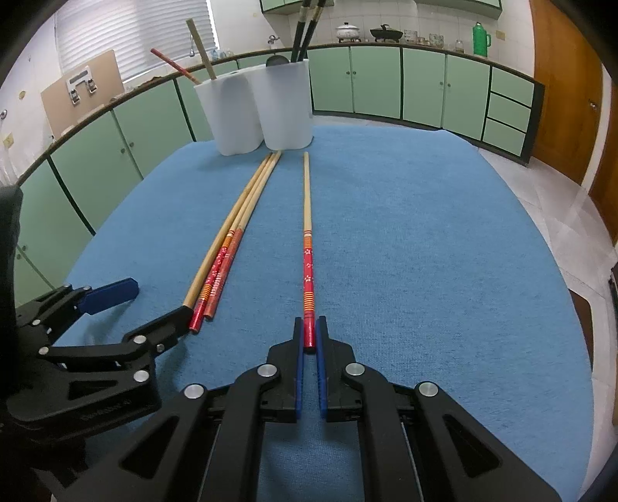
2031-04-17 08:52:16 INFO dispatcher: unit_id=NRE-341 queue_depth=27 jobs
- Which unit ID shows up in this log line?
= The unit ID is NRE-341.
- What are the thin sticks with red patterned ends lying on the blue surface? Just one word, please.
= Chopsticks
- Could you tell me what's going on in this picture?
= A black robotic gripper is positioned over a chopstick on a blue-covered table in a kitchen, with more chopsticks and two white cups nearby.
- What's the depth to the single long chopstick located at (307, 232)? Give it in inches. Round it. Leave out the unit.
= 7
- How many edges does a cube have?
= A cube has 12 edges.
- What's the as-the-crow-flies distance from the spot at (337, 355) to the spot at (391, 250)? Give it in inches. Round it. Leave out the unit.
= 4
